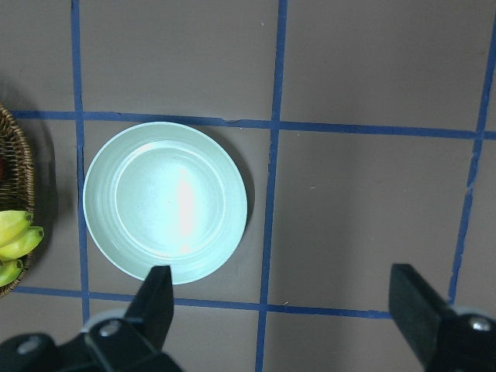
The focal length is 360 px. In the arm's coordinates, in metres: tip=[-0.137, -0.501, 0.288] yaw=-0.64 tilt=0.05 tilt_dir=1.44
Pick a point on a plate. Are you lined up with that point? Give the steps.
Plate: pixel (166, 202)
Spot straight below the gripper: (274, 178)
Gap right in the picture ~ -0.134 m
Gap up in the picture ~ -0.028 m
Picture right, in the arm's axes = (cos(yaw), sin(yaw)) = (cos(-0.64), sin(-0.64)) = (0.802, -0.597)
Picture up, in the arm's axes = (-sin(yaw), cos(yaw)) = (0.597, 0.802)
Move = gap right * picture right + gap up * picture up = -0.134 * (0.802, -0.597) + (-0.028) * (0.597, 0.802) = (-0.124, 0.058) m
Target = tip + move = (-0.137, -0.501) + (-0.124, 0.058) = (-0.261, -0.443) m
Length of the move = sqrt((-0.124)**2 + 0.058**2) = 0.137 m
Lined up (within 0.02 m)? 0.137 >= 0.02, so no
